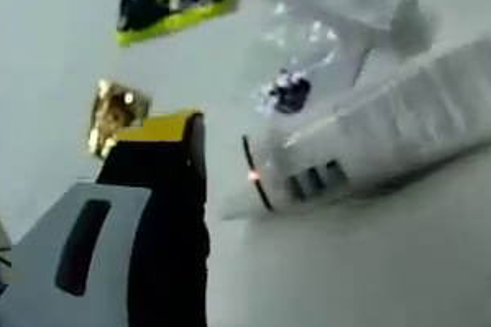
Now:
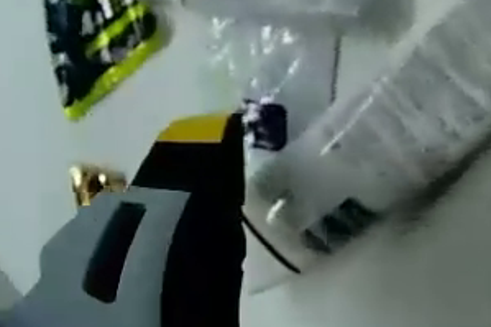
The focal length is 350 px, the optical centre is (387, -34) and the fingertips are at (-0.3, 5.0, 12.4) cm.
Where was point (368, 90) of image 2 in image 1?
[377, 87]
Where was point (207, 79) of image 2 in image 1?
[256, 48]
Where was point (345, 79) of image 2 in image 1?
[365, 75]
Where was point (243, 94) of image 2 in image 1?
[283, 66]
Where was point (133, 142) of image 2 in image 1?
[171, 80]
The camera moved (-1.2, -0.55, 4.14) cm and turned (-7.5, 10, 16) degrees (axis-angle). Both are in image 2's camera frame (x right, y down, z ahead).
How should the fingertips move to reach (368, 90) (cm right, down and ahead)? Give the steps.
Same point in image 1: (377, 87)
Lens distortion: small
Corrected for the turn = (377, 87) rotated by (7.5, -10, -16) degrees = (344, 46)
Disparity in y = 46 - 90 = -44 px
Pixels from centre = 46 - (-34) = 80 px
Depth = (focal length × move down - pixels from centre × move ahead) / disparity = (350 × (-0.55) - 80 × 4.14) / (-44) = (-192.5 - 331.2) / (-44) = -523.7 / (-44) = 11.9 cm
Right of the camera ≈ -0.7 cm
Down from the camera ≈ 4.4 cm
Offset = (right, down, depth) - fingertips = (-0.7, 4.4, 11.9) - (-0.3, 5.0, 12.4) = (-0.4, -0.6, -0.5) cm
If I closed now, would that point be between the fingertips? yes
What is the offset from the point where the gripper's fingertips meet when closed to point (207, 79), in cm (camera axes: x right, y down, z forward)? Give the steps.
Same point in image 1: (256, 48)
Lens distortion: too large to triangulate
Depth by eye ≈ 14.3 cm
Right of the camera ≈ -8.5 cm
Down from the camera ≈ 5.4 cm
Offset = (right, down, depth) - fingertips = (-8.5, 5.4, 14.3) - (-0.3, 5.0, 12.4) = (-8.2, 0.4, 1.9) cm
If I closed now, would that point be between the fingertips? no
